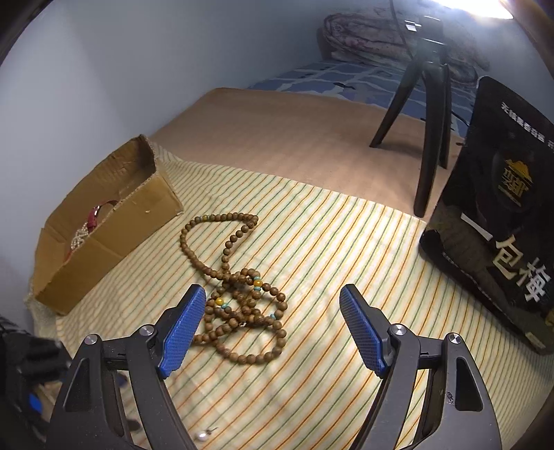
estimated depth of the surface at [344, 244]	170 millimeters
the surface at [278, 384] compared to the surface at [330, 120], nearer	the surface at [278, 384]
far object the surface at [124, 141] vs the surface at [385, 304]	the surface at [124, 141]
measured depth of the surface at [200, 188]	249 millimeters
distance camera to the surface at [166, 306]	164 millimeters
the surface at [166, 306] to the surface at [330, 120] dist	338 millimeters
